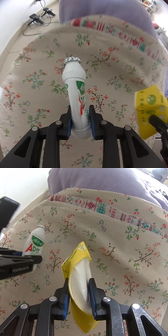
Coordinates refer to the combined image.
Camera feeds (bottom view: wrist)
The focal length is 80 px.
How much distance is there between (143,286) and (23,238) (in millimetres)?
356

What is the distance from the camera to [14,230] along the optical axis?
0.207m

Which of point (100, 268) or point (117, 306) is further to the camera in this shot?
point (100, 268)

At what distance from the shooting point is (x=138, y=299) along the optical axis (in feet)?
0.522

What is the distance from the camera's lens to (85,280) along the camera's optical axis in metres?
0.099

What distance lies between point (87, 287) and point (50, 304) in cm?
4.9

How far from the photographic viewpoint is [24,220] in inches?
8.76

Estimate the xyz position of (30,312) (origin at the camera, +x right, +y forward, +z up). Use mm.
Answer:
(-45, 48, -51)

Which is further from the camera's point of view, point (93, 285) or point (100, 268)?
point (100, 268)

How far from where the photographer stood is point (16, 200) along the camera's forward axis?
0.479m

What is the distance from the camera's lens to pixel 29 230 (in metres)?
0.211

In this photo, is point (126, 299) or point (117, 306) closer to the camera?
point (117, 306)

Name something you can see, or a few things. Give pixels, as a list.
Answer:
- purple blanket (99, 179)
- patterned woven strip (106, 209)
- yellow packet (74, 261)
- bottle (35, 244)

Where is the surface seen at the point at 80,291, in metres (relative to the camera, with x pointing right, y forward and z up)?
(-0.004, 0.087, -0.044)

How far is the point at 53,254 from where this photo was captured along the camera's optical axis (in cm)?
20.0

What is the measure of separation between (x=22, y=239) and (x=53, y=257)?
116 mm

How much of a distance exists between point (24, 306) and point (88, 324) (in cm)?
7.7

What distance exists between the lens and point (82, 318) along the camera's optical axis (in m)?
0.076
